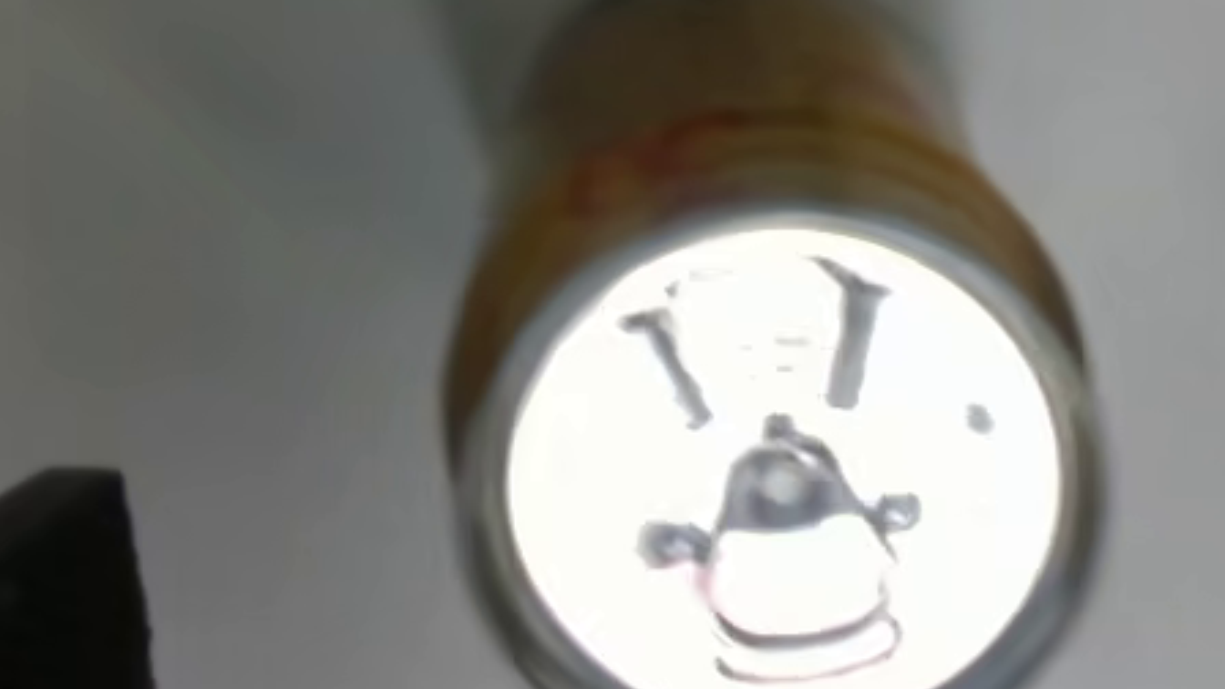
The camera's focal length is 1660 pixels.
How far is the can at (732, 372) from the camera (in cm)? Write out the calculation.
Physical size ≈ 5.7 cm
Endpoints: (448, 416), (1075, 321)
Size in pixels = sqrt((1075 - 448)^2 + (416 - 321)^2) = 634 px
Distance = focal length * physical size / size in pixels = 1660 * 5.7 / 634 = 14.9 cm
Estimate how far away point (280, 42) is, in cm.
22.2
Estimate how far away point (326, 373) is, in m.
0.238
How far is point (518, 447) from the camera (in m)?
0.145
